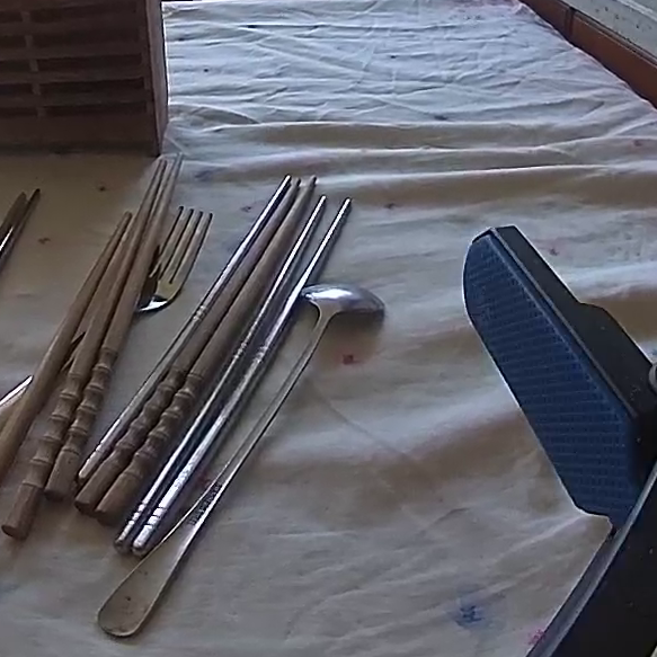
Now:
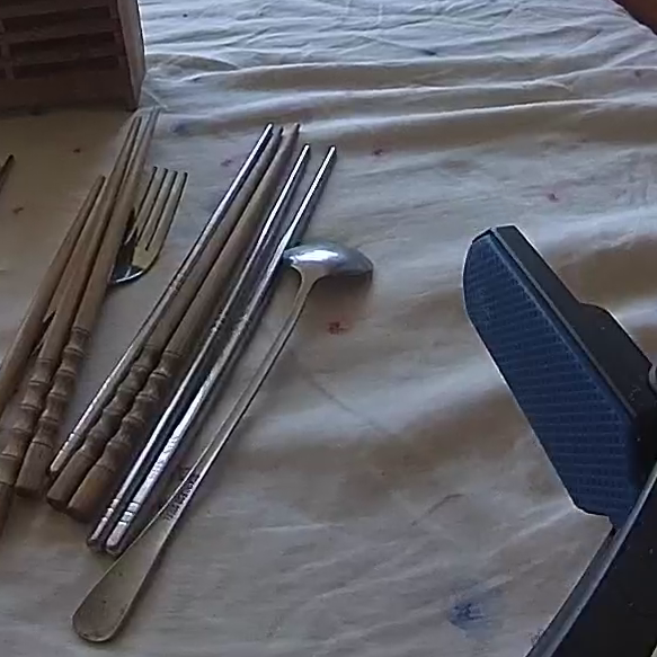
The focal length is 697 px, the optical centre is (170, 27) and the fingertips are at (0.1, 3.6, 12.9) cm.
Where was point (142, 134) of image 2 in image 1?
[167, 178]
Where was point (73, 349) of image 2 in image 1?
[102, 368]
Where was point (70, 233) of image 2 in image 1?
[98, 263]
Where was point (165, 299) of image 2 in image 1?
[189, 327]
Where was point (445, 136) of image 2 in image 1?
[454, 194]
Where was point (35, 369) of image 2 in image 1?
[65, 383]
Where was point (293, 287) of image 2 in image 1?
[310, 321]
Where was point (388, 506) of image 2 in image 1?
[397, 518]
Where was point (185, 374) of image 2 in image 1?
[208, 395]
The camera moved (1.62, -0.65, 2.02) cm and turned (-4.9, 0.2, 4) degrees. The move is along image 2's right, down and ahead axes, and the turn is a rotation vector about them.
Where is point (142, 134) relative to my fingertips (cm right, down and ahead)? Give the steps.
In image 1: (167, 178)
Lens distortion: small
Without the rotation = (167, 178) rotated by (4.9, -0.2, -4) degrees = (173, 117)
Parallax in x = 173 − 142 = 31 px
Pixels from centre = 173 − 170 = 3 px
Depth = (focal length × move right − pixels from centre × move ahead) / parallax = (697 × 1.62 − 3 × 2.02) / 31 = (1129.14 − 6.06) / 31 = 1123.08 / 31 = 36.2 cm
Right of the camera = (x − centre x) × depth / focal length = (142 − 170) × 36.2 / 697 = -1.5 cm
Down from the camera = (y − centre y) × depth / focal length = (134 − 27) × 36.2 / 697 = 5.6 cm
Offset = (right, down, depth) − fingertips = (-1.5, 5.6, 36.2) − (0.1, 3.6, 12.9) = (-1.6, 2.0, 23.3) cm
Between the fingers? no
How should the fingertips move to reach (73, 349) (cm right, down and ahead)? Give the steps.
In image 1: (102, 368)
Lens distortion: too large to triangulate
Depth ≈ 22.4 cm
Right of the camera ≈ -3.4 cm
Down from the camera ≈ 11.3 cm
Offset = (right, down, depth) − fingertips = (-3.4, 11.3, 22.4) − (0.1, 3.6, 12.9) = (-3.5, 7.7, 9.5) cm
Between the fingers? no
